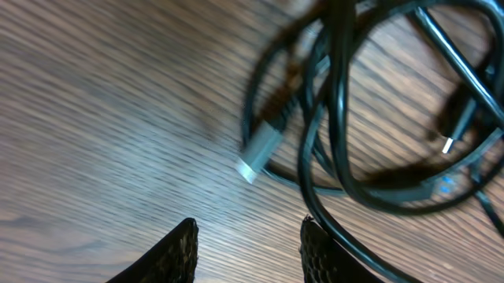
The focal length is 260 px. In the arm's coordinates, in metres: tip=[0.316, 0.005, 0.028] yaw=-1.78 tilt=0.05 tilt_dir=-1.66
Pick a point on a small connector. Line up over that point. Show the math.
Small connector: at (264, 142)
Where the gripper would land: (247, 176)
Offset right in the picture ≈ 0.007 m
Offset up in the picture ≈ 0.023 m
Picture right, in the arm's axes = (cos(yaw), sin(yaw)) = (cos(-1.78), sin(-1.78)) = (-0.208, -0.978)
Picture up, in the arm's axes = (-sin(yaw), cos(yaw)) = (0.978, -0.208)
Move = offset right × picture right + offset up × picture up = 0.007 × (-0.208, -0.978) + 0.023 × (0.978, -0.208) = (0.021, -0.012) m
Target = tip + move = (0.316, 0.005) + (0.021, -0.012) = (0.337, -0.007) m
Length of the move = √(0.021² + (-0.012)²) = 0.024 m
Lined up already (within 0.02 m)? 0.024 ≥ 0.02, so no
